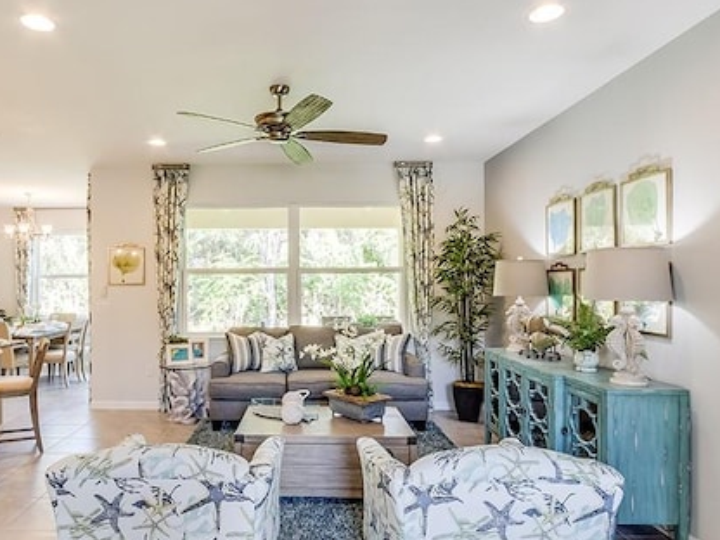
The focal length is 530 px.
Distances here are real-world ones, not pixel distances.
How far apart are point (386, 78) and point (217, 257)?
10.6 ft

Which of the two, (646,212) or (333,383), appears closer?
(646,212)

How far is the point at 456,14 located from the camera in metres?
2.70

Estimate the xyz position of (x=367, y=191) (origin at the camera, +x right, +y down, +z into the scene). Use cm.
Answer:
(6, -87, 597)

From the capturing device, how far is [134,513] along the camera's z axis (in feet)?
5.91

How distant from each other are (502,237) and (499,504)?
13.4 feet

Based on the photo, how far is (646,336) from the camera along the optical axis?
341 centimetres

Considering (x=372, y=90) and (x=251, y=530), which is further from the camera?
(x=372, y=90)

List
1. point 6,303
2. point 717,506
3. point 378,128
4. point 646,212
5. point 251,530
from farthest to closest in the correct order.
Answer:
point 6,303
point 378,128
point 646,212
point 717,506
point 251,530

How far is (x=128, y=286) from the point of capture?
5.68m

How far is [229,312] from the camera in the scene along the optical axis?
5959 millimetres

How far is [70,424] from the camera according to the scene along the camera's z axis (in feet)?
16.4

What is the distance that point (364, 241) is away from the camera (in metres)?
6.11

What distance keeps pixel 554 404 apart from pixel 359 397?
1.23 metres

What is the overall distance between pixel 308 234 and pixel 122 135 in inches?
89.8

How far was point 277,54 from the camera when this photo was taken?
303 cm

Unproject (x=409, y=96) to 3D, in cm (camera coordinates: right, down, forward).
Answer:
(33, -123, 383)

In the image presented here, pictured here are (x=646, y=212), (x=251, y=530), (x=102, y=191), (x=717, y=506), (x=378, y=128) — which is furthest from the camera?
(x=102, y=191)

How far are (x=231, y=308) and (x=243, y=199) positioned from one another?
1.25 metres

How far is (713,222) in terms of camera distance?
289cm

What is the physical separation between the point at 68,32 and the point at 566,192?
11.8 ft

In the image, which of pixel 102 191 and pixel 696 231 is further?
pixel 102 191

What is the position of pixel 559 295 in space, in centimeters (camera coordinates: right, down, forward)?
(157, 20, 449)
